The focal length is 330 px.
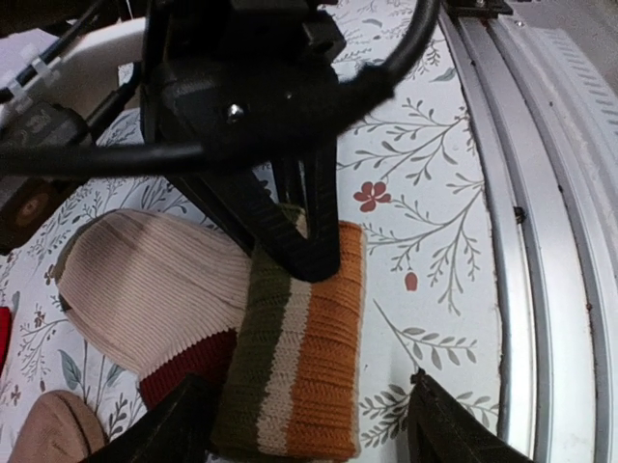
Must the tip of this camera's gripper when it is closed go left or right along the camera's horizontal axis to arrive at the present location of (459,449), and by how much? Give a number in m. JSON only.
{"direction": "right", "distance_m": 0.033}

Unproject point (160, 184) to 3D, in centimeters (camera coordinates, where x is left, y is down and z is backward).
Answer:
(9.8, -2.8, -20.6)

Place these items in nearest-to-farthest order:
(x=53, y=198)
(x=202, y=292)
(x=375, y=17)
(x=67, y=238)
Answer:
(x=53, y=198), (x=202, y=292), (x=67, y=238), (x=375, y=17)

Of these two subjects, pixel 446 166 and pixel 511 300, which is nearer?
pixel 511 300

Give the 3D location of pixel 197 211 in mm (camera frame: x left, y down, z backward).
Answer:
(63, -9, -183)

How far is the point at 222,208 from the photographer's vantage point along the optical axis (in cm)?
11.8

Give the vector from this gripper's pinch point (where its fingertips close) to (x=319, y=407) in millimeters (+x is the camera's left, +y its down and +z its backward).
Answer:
(-3, -3, 13)

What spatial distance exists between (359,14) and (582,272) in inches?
12.10

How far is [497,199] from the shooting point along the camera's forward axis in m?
0.141

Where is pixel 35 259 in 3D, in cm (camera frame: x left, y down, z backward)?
(22.0, 2.7, -20.4)

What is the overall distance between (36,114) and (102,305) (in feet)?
0.355

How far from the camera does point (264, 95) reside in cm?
9.9

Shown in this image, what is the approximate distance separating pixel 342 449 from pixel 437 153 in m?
0.147

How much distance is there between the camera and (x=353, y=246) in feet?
0.403

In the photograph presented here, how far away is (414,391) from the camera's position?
0.087 metres

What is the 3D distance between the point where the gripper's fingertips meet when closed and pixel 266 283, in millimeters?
38

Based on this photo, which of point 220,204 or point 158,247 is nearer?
point 220,204

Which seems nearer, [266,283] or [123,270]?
[266,283]

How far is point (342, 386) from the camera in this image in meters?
0.087

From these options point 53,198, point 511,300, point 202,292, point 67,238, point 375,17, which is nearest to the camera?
point 53,198

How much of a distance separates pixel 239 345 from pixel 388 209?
0.308 feet

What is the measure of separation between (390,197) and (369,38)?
0.181 metres

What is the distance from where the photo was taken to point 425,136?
174mm

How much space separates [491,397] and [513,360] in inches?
0.67

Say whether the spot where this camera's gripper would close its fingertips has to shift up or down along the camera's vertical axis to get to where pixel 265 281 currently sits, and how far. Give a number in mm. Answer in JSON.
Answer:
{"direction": "up", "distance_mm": 34}

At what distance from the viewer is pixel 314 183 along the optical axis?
11.5 centimetres

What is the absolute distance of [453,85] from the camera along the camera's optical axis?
0.195 m
